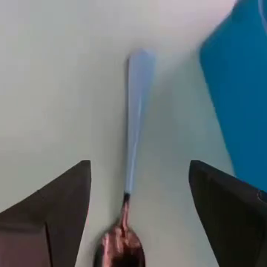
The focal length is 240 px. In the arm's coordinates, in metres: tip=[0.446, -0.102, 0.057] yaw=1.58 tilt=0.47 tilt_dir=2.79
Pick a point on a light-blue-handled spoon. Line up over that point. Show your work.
Light-blue-handled spoon: pixel (136, 118)
Going straight down, the gripper lands at: (124, 165)
Gap right in the image ≈ 0.007 m
Gap up in the image ≈ 0.032 m
Image right, in the arm's axes = (cos(yaw), sin(yaw)) = (cos(1.58), sin(1.58)) = (-0.009, 1.000)
Image up, in the arm's axes = (-sin(yaw), cos(yaw)) = (-1.000, -0.009)
Move = gap right · image right + gap up · image up = 0.007 · (-0.009, 1.000) + 0.032 · (-1.000, -0.009) = (-0.032, 0.007) m
Target = tip + move = (0.446, -0.102) + (-0.032, 0.007) = (0.414, -0.095) m
Distance to move = √((-0.032)² + 0.007²) = 0.033 m
Lined up to begin with (within 0.02 m)? 0.033 ≥ 0.02, so no
